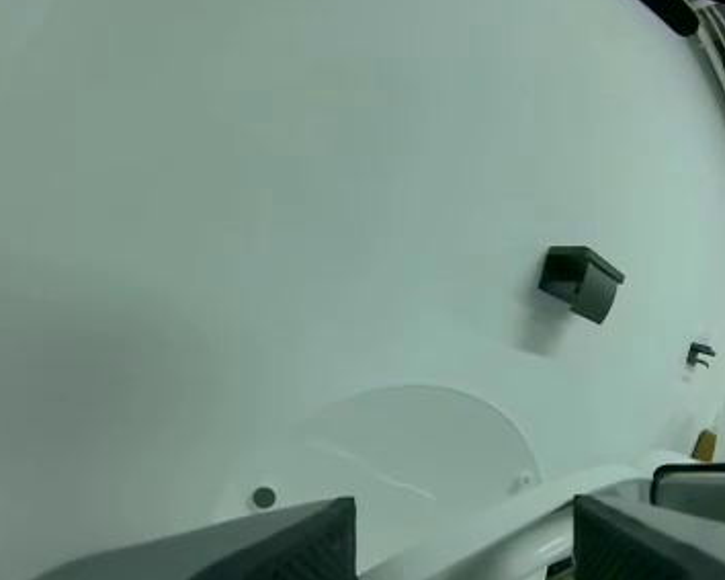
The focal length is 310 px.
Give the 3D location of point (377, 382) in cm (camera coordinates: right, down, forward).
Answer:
(2.2, 15.6, 51.6)

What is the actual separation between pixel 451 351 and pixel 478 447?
12.22 inches

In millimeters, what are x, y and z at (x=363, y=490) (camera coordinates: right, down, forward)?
(-7, 153, 212)

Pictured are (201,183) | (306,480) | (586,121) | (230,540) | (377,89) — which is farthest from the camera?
(586,121)

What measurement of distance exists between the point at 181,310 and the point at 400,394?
36.1 cm

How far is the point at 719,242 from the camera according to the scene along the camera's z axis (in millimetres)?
888

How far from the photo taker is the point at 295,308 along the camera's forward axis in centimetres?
48.1

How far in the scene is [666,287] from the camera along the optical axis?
0.748 meters

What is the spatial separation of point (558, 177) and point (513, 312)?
327 millimetres

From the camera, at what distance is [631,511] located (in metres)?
0.043

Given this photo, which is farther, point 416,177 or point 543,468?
point 543,468

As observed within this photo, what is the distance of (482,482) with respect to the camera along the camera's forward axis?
0.789 feet

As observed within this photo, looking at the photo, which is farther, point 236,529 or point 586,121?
point 586,121

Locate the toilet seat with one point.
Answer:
(472,552)

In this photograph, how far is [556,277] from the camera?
564 millimetres

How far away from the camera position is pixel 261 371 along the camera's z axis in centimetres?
47.2

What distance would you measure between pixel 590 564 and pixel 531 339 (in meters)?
0.633

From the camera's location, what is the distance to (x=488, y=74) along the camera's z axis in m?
0.528
